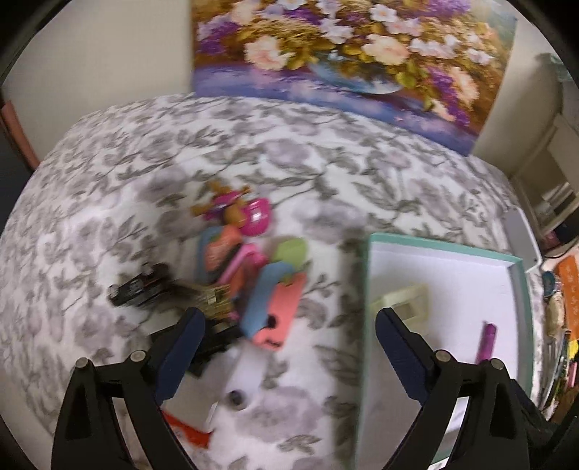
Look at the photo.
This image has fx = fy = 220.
At what distance from the camera does the floral-covered bed at <181, 152> appear? Measure in centimeters.
27.2 cm
Of the two, pixel <269, 320> and pixel <174, 252>, which is closest to the camera?
pixel <269, 320>
Tell me whether pixel <371, 192> is closer to the camera than pixel <377, 429>. Write 1 for yes and 0 for no.
0
Compute the depth of pixel <194, 254> in camera coordinates. Measure in centimeters.
20.6 cm
